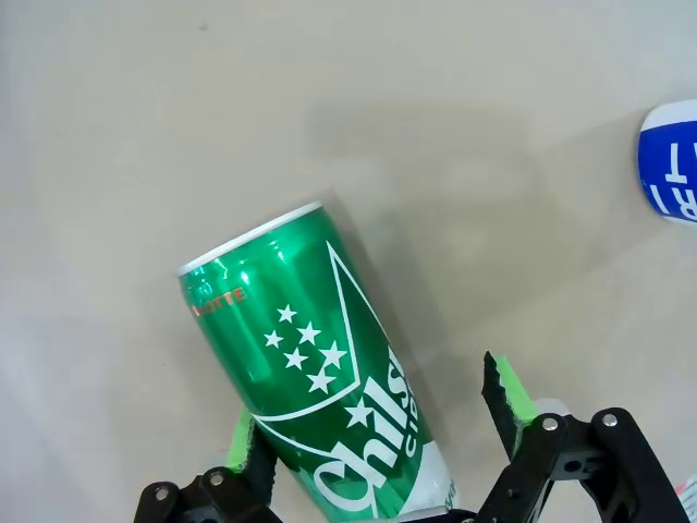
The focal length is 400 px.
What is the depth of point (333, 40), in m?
0.13
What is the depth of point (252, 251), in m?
0.10
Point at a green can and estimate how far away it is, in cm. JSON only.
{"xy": [317, 359], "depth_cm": 10.2}
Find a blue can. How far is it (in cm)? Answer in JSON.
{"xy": [671, 163], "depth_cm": 10.7}
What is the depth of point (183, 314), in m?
0.15
